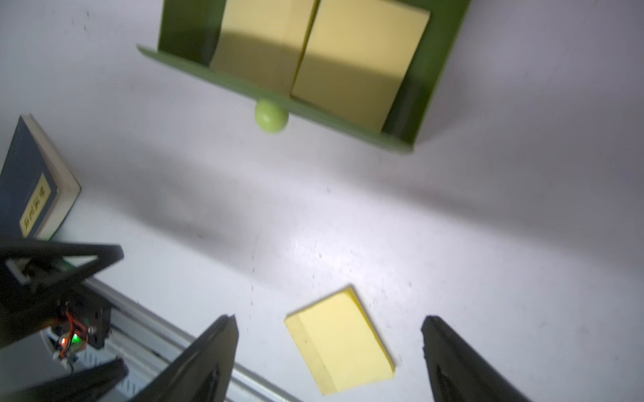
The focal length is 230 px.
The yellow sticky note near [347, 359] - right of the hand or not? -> Yes
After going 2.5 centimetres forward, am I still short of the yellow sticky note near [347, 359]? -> Yes
